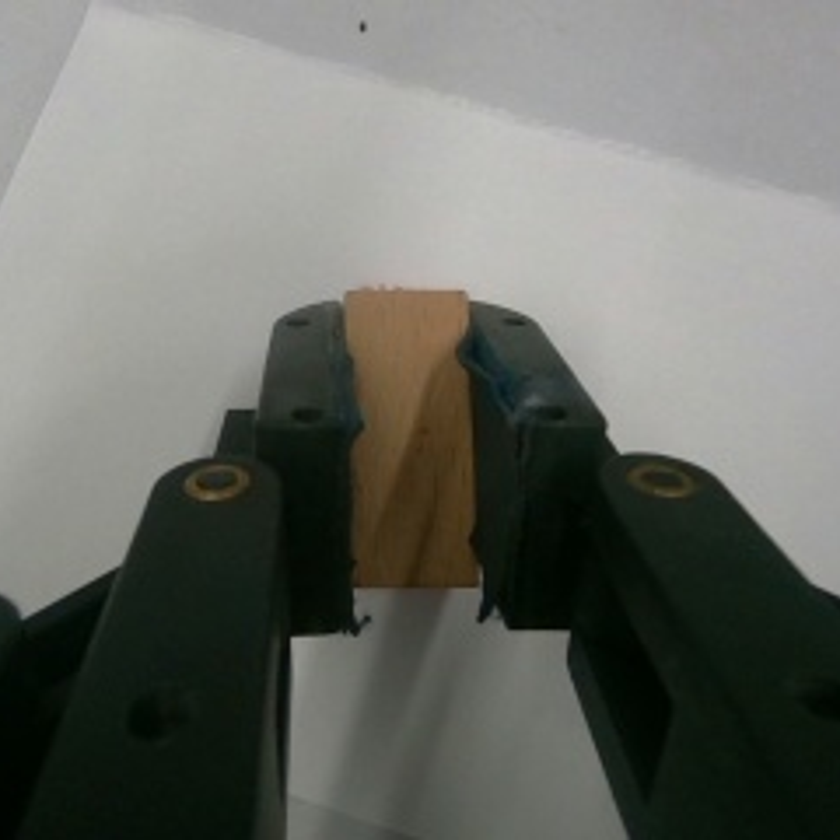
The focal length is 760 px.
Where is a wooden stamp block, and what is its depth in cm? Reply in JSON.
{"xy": [411, 435], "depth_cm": 10.0}
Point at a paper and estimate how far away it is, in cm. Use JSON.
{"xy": [701, 351], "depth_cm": 11.4}
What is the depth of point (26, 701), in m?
0.063
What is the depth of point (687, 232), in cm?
11.7
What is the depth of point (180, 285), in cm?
11.5
